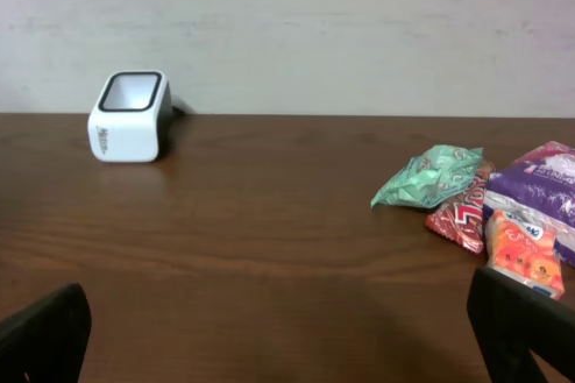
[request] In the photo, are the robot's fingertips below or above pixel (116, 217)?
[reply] In the photo, the robot's fingertips are below pixel (116, 217).
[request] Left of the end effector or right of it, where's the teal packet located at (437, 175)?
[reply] I'd say right.
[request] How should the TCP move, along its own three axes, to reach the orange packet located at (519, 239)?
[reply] Move 201 mm to the right, 104 mm down and 182 mm forward.
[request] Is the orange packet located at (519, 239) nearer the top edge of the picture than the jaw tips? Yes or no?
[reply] Yes.
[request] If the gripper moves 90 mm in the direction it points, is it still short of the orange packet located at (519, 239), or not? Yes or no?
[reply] Yes
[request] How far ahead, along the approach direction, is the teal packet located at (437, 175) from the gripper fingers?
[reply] 266 mm or so.
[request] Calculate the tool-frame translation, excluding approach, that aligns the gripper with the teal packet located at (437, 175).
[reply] The alignment correction needed for the teal packet located at (437, 175) in the gripper's frame is 164 mm to the right and 86 mm down.
